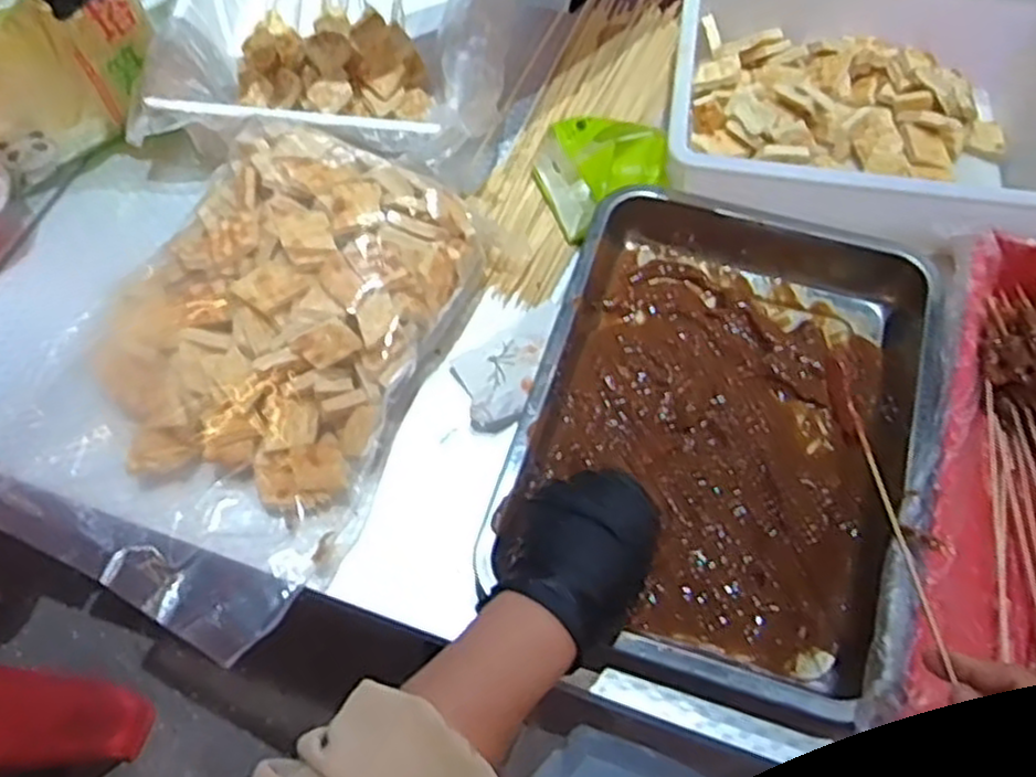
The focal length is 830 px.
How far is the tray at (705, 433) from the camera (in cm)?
57.5
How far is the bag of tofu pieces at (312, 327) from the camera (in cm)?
59.6
